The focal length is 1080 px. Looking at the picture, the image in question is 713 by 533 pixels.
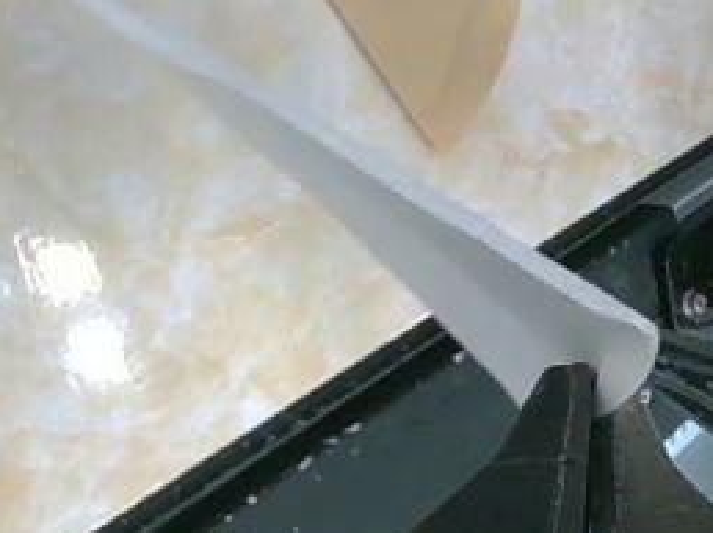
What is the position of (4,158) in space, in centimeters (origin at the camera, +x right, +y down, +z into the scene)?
(-9.0, -2.8, 30.4)

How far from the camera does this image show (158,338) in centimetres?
34.3

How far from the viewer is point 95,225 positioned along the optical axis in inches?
12.74

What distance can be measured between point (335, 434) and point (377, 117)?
0.371ft

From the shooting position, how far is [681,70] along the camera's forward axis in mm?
494

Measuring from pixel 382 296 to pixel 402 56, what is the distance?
0.086m

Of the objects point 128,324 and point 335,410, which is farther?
point 335,410

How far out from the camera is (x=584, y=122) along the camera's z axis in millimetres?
456

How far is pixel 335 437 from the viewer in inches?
15.46

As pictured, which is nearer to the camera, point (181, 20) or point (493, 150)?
point (181, 20)

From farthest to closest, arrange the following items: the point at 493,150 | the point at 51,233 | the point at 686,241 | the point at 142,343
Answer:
the point at 686,241
the point at 493,150
the point at 142,343
the point at 51,233

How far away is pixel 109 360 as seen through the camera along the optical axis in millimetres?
334

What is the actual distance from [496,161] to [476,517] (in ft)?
1.114

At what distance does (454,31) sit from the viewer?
394mm

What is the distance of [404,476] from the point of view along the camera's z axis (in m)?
0.416

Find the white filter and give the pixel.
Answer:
[349,167]

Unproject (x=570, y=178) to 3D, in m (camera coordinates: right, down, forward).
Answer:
(0.091, -0.038, 0.455)

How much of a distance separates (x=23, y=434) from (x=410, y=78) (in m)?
0.169
